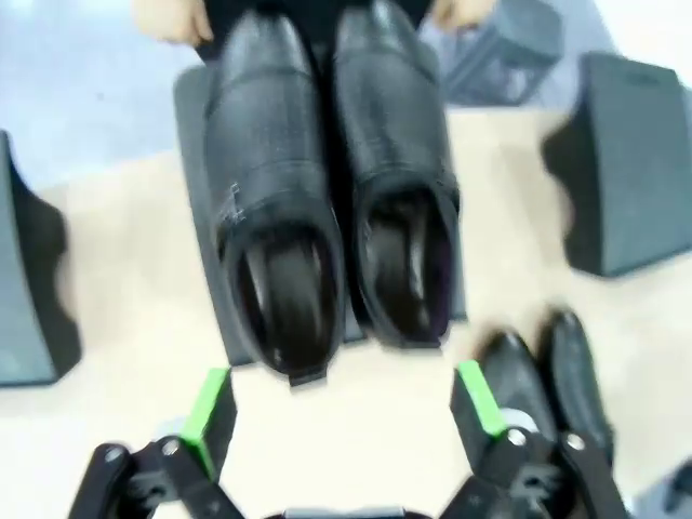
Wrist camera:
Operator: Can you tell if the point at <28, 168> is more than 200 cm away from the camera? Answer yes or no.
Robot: No
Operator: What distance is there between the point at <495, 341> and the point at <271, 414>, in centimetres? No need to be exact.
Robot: 23 cm
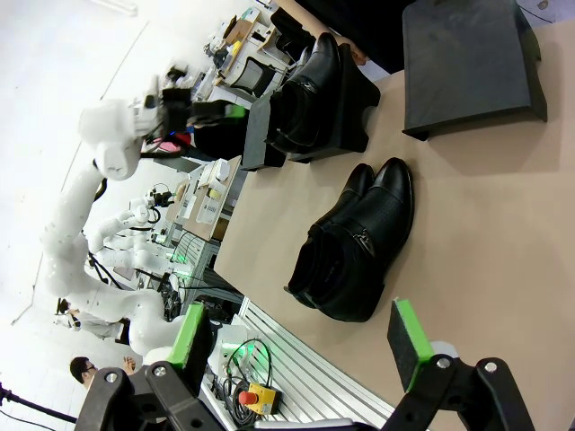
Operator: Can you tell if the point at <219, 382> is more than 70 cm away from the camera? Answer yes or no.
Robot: Yes
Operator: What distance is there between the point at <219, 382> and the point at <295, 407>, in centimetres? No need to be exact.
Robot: 44 cm
